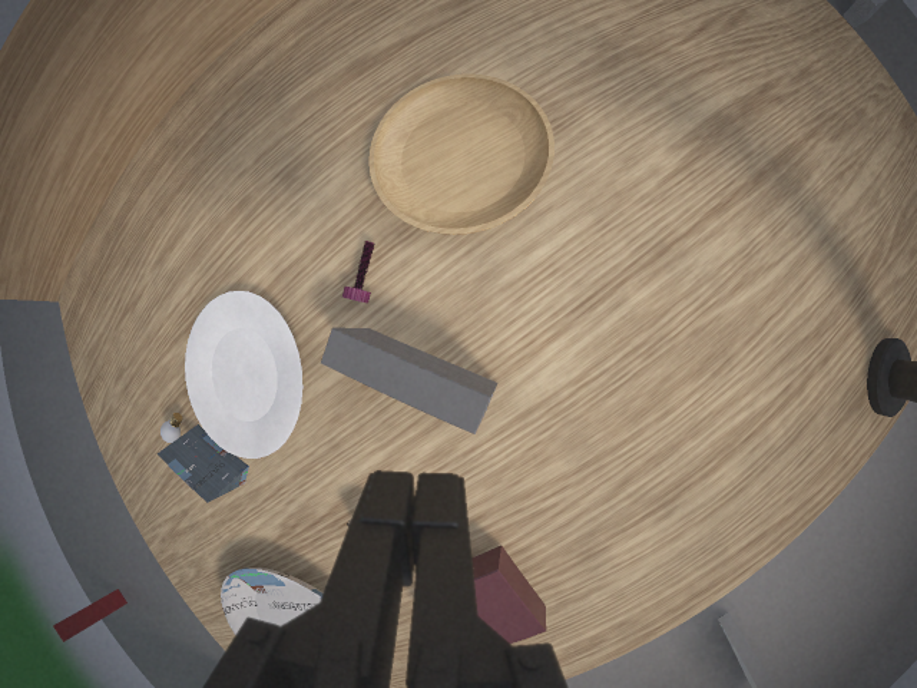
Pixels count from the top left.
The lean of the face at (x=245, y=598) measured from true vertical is 60 degrees.
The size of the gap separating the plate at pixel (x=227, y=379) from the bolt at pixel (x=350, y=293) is 6.2 cm.
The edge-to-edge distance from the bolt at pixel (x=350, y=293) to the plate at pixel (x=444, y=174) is 3.1 cm.
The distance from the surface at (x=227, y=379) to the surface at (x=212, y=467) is 10.0 cm.
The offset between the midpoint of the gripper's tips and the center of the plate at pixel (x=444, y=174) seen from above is 20.9 cm.
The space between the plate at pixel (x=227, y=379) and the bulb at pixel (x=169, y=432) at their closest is 3.4 cm.
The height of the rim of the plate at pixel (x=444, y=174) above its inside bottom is 1.8 cm.
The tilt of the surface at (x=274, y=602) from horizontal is 0 degrees.
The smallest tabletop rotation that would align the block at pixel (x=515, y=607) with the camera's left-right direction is 57 degrees.
